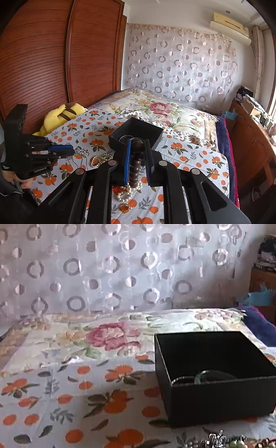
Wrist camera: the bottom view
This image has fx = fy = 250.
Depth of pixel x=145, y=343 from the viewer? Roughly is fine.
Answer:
Roughly 4 ft
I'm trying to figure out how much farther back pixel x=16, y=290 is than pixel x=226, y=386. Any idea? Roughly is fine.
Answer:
Roughly 6 ft
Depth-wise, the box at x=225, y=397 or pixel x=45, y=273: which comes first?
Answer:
The box at x=225, y=397
